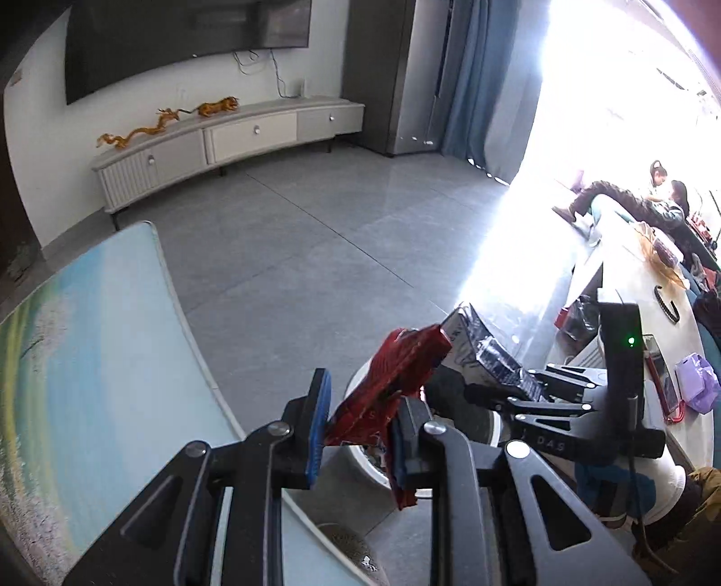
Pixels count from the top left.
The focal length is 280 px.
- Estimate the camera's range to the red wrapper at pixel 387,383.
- About 9.1cm
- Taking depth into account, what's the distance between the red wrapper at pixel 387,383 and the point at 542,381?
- About 19.1cm
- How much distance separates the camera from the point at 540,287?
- About 101.3cm
